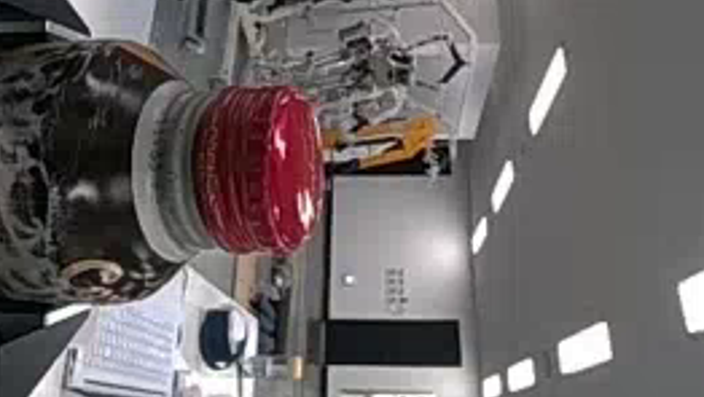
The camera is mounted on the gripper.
Prompt: Less than 1000 centimetres from the camera: is that where pixel (471, 325) is?
Response: yes

Prompt: Say whether pixel (364, 215) is located less than 1100 centimetres from the camera that shot this.
Response: yes

Prompt: From where the camera sits, does pixel (423, 299) lie nearer than pixel (100, 178)?
Response: no

Prompt: Quick one: depth of pixel (417, 299)? Tell me briefly.
Response: Depth: 775 centimetres.

